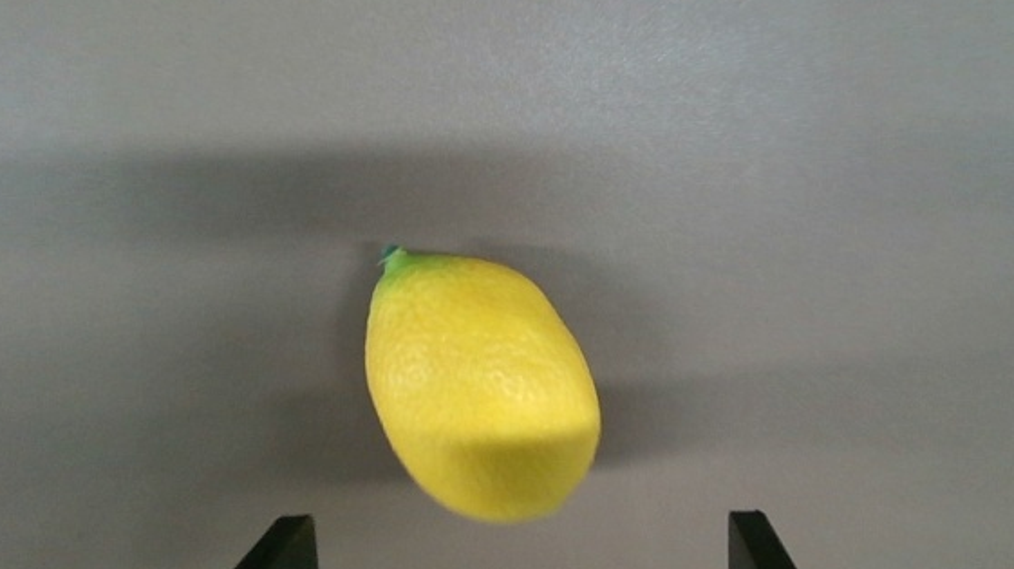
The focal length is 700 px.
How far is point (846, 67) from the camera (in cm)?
22.4
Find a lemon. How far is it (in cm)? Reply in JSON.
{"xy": [483, 391], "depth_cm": 18.6}
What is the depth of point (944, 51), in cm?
22.6
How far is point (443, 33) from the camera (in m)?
0.21
